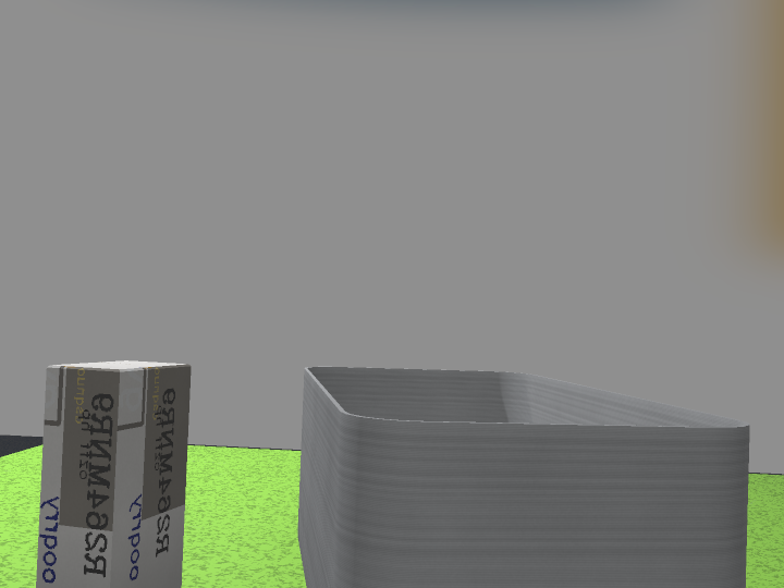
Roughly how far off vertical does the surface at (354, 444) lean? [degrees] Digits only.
0
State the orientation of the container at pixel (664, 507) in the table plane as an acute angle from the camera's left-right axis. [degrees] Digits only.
81
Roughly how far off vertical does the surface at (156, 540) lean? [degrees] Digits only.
0
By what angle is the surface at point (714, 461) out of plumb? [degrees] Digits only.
0
